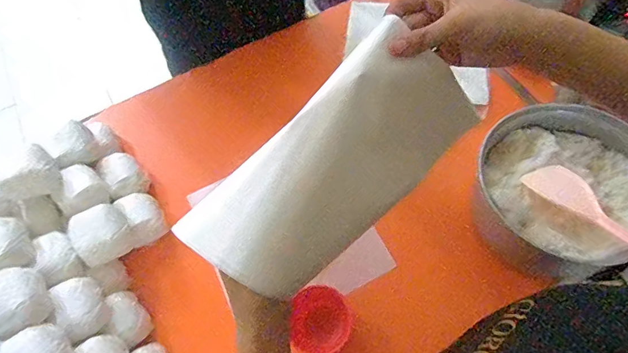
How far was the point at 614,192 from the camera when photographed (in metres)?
0.565

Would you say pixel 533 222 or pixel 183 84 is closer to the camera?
pixel 533 222

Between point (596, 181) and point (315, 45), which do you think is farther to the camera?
point (315, 45)

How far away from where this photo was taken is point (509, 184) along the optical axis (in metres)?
0.560

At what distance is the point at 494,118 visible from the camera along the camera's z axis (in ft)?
2.305

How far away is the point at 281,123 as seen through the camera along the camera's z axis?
92.6 cm

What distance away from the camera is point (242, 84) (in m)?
0.888

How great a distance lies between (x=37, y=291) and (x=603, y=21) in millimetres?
978

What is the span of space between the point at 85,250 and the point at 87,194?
0.096 metres

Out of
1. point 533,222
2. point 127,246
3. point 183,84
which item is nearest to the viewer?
point 533,222

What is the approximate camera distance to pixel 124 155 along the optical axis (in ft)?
2.397

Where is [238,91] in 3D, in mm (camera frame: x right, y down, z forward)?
(-160, -183, 886)

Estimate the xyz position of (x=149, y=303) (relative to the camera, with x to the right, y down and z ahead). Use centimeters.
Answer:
(-24.6, 19.0, 63.2)

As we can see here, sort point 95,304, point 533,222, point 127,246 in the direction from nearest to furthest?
point 533,222, point 95,304, point 127,246

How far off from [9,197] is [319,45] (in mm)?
625

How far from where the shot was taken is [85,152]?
0.698 metres

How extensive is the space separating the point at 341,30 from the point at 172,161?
45.3 cm

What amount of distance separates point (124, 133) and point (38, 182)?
189 millimetres

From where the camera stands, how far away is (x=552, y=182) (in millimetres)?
545

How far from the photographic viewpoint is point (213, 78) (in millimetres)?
863

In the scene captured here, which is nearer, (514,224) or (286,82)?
(514,224)

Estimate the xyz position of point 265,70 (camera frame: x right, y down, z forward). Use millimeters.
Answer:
(-104, -232, 902)

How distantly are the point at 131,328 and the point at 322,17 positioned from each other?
69.2 centimetres
